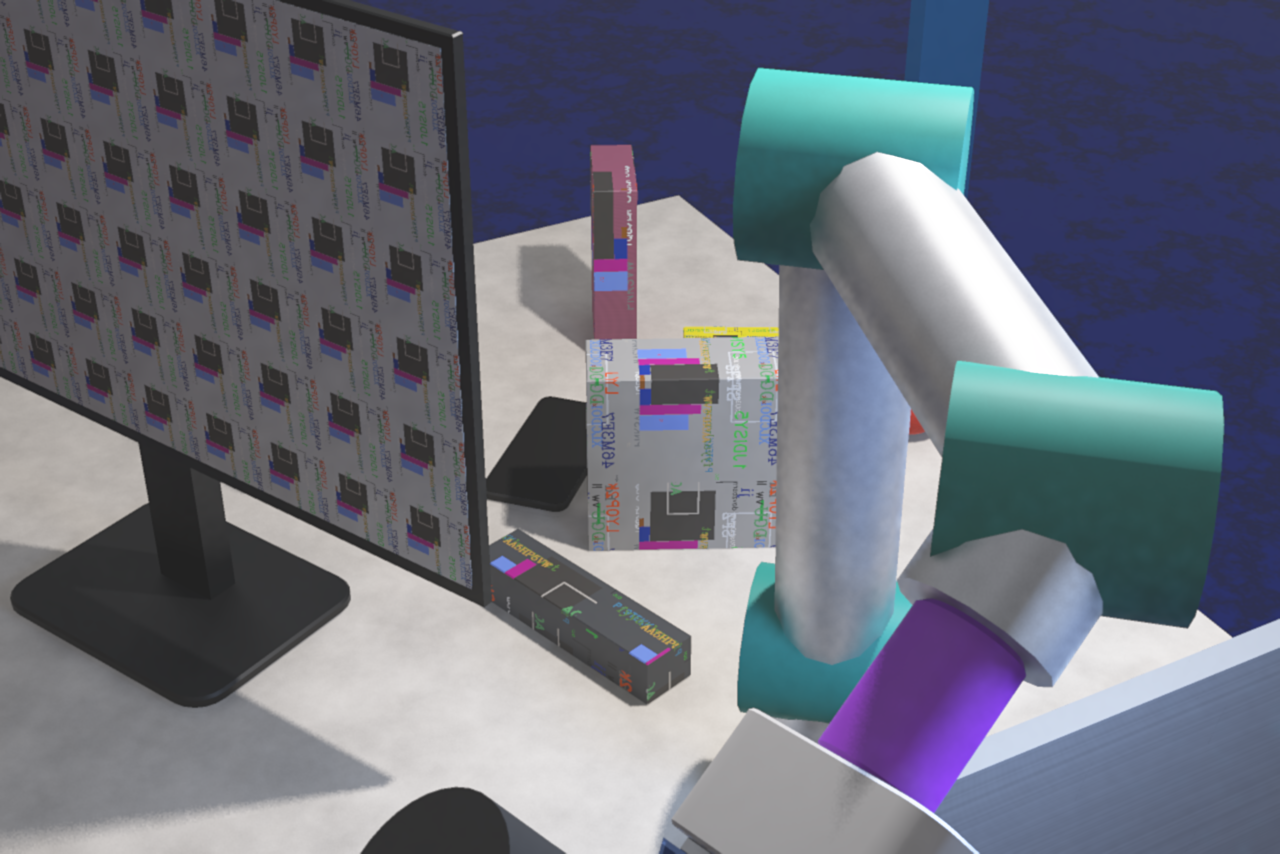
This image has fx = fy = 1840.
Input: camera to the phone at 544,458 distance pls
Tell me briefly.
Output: The phone at 544,458 is at a depth of 1.55 meters.
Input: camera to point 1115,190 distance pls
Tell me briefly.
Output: Point 1115,190 is at a depth of 3.95 meters.
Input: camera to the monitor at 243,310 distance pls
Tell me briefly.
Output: The monitor at 243,310 is at a depth of 1.18 meters.
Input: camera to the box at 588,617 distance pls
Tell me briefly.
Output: The box at 588,617 is at a depth of 1.33 meters.
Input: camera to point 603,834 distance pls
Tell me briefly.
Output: Point 603,834 is at a depth of 1.20 meters.
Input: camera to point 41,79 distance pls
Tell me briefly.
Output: Point 41,79 is at a depth of 1.20 meters.
